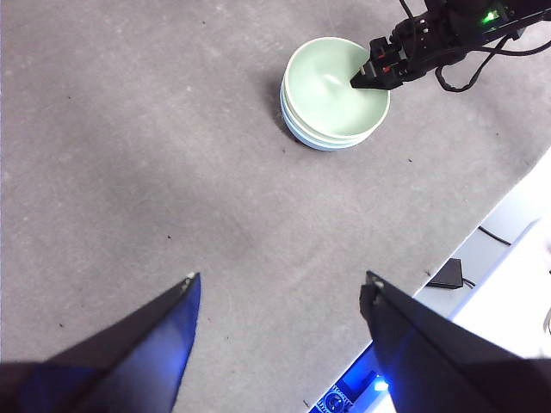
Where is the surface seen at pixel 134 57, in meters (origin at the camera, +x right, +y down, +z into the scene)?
(-0.213, -0.218, 0.571)

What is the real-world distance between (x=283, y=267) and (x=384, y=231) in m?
0.15

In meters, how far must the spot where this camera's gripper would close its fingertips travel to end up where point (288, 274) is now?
0.36

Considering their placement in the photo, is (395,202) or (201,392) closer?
(201,392)

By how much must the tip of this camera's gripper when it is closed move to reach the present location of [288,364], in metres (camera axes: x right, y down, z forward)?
(0.008, 0.153, 0.315)

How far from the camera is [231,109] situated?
22.10 inches

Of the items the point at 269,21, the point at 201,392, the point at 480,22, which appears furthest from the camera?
the point at 269,21

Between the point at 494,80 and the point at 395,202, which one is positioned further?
the point at 494,80

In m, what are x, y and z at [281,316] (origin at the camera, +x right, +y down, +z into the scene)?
(-0.001, 0.130, 0.465)

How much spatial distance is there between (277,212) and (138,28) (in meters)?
0.35

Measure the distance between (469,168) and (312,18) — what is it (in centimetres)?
34.6

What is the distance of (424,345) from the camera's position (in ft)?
0.29

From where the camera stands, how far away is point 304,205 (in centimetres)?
52.0

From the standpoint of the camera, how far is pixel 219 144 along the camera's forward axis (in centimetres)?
53.8

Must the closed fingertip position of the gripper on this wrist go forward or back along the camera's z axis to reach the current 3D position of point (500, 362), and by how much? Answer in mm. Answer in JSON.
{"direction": "back", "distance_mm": 66}

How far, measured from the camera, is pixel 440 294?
4.452 feet

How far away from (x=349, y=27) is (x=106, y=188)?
1.503 feet

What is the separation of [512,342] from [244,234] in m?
0.36

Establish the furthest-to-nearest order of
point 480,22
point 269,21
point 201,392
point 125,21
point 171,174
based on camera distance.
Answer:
point 269,21 → point 125,21 → point 171,174 → point 201,392 → point 480,22

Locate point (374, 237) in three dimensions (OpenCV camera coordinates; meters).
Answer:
(0.124, 0.040, 0.519)

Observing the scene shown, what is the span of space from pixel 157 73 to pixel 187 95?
0.06 m

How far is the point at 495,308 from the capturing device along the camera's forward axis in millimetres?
506

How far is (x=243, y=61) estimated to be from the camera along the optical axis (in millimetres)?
596

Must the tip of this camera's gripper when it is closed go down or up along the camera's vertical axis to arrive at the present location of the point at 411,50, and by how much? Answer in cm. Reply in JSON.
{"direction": "up", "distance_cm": 20.0}

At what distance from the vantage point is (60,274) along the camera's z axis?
45.0 cm

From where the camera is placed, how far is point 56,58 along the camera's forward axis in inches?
21.70
